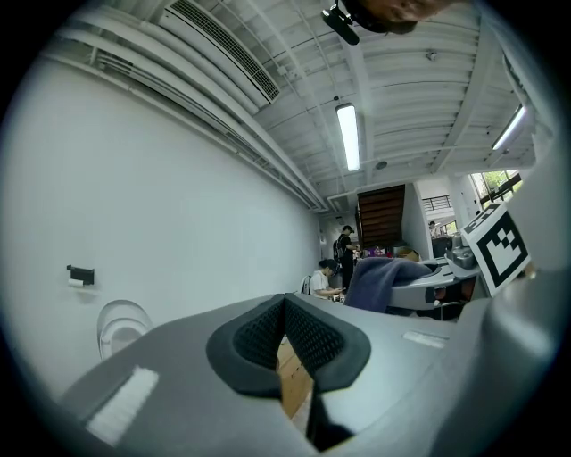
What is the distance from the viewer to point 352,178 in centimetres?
270.9

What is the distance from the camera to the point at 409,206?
2.617m

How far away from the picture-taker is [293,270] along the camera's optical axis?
2392 mm

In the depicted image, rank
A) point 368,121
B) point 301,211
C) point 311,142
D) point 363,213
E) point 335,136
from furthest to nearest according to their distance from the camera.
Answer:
point 363,213
point 301,211
point 311,142
point 335,136
point 368,121

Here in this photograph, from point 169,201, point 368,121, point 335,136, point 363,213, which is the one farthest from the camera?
point 363,213

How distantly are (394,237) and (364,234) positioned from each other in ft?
3.230

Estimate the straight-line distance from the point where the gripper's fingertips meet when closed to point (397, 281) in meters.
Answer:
0.129

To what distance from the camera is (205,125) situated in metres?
1.096

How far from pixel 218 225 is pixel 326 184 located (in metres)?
2.591

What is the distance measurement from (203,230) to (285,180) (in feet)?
5.615

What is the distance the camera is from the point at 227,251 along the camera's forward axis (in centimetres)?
126.3

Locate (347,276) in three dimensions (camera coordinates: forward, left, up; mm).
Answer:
(2889, -1464, -1122)

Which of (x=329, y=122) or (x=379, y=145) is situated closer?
(x=329, y=122)

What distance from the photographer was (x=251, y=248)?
1560mm

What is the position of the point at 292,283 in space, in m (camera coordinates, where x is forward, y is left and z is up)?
(2.274, -0.130, -0.972)

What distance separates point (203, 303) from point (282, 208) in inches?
72.13

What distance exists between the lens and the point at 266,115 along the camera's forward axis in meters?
1.344

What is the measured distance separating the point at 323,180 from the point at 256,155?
167.0cm

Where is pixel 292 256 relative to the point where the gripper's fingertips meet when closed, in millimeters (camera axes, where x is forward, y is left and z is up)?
(2308, -126, -462)

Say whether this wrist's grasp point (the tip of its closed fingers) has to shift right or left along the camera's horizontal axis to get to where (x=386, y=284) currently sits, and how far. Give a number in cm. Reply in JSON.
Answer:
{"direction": "right", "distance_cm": 11.1}

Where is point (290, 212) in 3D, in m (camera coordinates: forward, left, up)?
(2.605, -0.108, 0.302)

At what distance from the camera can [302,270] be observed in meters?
2.725

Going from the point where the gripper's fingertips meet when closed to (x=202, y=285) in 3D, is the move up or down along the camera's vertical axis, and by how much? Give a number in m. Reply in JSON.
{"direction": "down", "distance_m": 0.424}

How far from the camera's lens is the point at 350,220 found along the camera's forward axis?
13.679ft

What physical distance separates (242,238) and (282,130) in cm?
150.9

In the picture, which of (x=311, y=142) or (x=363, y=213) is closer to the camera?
(x=311, y=142)
